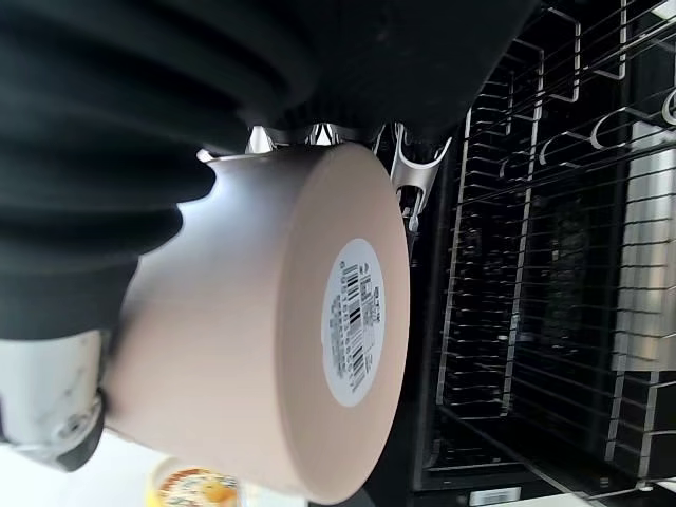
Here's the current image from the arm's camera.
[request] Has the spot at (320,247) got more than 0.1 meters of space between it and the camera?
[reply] no
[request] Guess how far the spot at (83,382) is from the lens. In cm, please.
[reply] ~7 centimeters
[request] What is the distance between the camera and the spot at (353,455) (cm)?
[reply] ~10 centimeters
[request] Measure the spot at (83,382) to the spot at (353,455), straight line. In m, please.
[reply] ~0.07 meters
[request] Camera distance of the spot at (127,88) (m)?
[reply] ~0.04 meters
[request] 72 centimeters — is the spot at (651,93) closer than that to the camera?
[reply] yes
